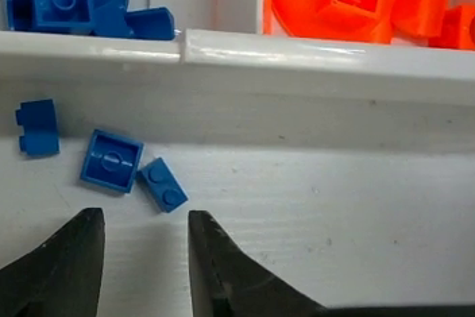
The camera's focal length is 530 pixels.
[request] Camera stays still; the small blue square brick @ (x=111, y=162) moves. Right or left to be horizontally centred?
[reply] right
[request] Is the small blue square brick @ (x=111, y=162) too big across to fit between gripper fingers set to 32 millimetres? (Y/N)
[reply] N
